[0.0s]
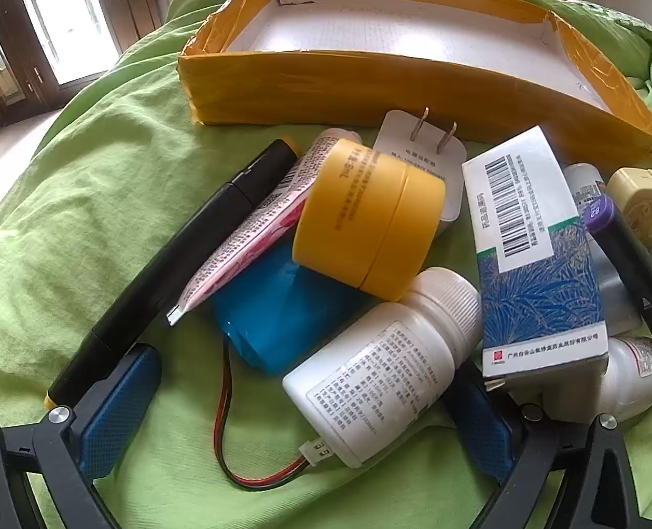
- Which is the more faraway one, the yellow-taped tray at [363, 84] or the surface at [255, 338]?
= yellow-taped tray at [363, 84]
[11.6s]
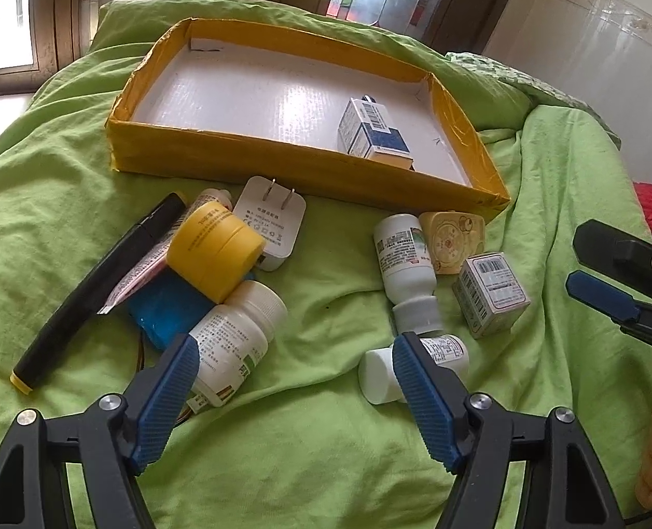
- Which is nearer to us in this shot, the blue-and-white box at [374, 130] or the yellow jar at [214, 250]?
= yellow jar
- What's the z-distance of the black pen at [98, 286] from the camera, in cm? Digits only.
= 12.7
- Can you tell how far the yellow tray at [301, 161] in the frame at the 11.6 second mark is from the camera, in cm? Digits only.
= 18.7
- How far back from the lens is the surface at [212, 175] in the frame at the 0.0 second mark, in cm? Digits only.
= 12.5
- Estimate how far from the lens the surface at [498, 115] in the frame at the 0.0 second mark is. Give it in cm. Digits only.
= 12.1
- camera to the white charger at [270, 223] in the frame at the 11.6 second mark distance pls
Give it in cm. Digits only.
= 17.9
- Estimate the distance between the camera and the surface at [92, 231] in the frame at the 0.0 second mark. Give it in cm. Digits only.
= 10.5
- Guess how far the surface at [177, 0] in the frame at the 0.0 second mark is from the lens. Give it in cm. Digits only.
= 23.7
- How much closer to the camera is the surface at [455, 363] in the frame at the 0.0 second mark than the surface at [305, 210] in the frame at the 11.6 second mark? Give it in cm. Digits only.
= 13.4
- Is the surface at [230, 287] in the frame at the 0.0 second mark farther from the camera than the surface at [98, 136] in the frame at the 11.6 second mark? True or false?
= false
